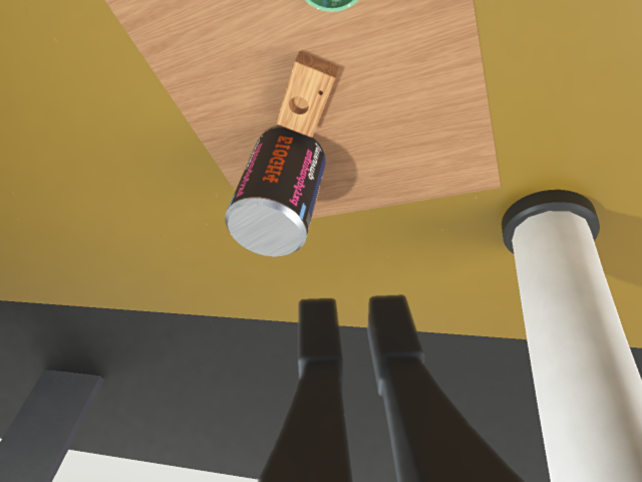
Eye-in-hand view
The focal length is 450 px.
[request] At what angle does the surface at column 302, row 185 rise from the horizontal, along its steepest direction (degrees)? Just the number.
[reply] 90
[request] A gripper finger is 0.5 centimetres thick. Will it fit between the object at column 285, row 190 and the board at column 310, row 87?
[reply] yep
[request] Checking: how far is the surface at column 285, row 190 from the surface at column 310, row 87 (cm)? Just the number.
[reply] 9.0
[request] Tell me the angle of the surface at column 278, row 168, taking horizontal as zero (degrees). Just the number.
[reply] 90
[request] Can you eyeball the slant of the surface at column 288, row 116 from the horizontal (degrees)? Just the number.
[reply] 1
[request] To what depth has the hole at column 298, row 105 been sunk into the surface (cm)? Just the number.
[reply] 1.0
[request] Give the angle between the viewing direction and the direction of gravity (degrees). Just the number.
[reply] 50
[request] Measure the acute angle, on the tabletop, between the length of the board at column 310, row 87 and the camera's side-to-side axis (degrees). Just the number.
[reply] 72
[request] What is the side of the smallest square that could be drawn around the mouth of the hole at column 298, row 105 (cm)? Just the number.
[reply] 1.8
